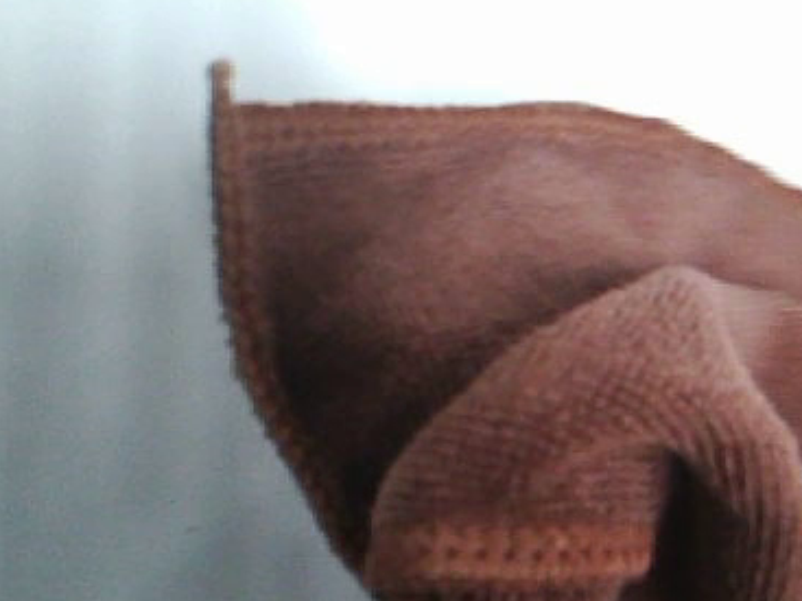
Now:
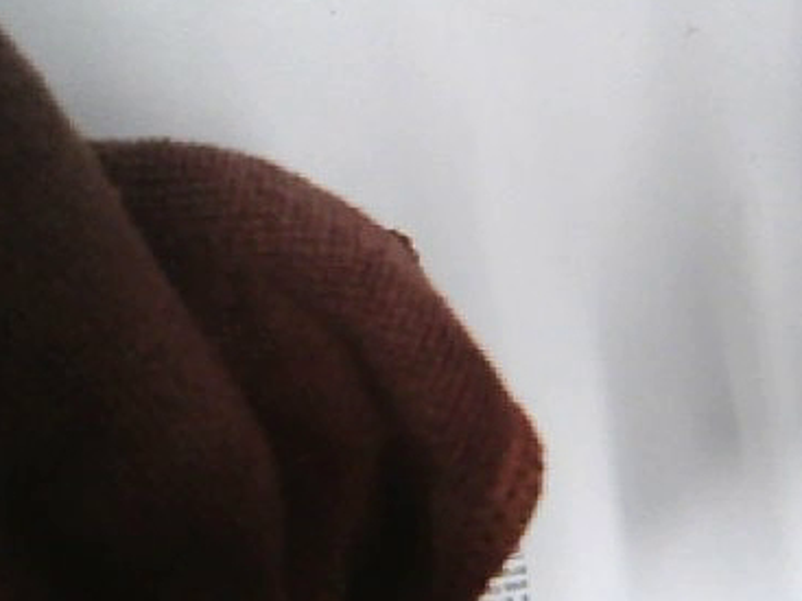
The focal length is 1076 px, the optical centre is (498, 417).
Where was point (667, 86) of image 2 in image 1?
out of view
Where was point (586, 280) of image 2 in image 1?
out of view
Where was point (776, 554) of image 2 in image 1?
out of view
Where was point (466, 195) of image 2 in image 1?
out of view
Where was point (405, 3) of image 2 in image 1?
out of view
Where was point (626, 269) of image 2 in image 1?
out of view
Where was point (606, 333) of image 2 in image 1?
out of view
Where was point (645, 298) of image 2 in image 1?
out of view
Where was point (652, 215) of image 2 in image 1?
out of view
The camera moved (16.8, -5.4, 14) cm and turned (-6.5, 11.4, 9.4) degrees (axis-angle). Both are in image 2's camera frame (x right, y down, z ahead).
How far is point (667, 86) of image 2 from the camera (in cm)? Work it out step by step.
Match in image 1: out of view, so can't triangulate
Depth ≈ 23.0 cm
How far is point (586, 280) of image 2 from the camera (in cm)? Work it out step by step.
Match in image 1: out of view, so can't triangulate
Depth ≈ 21.7 cm
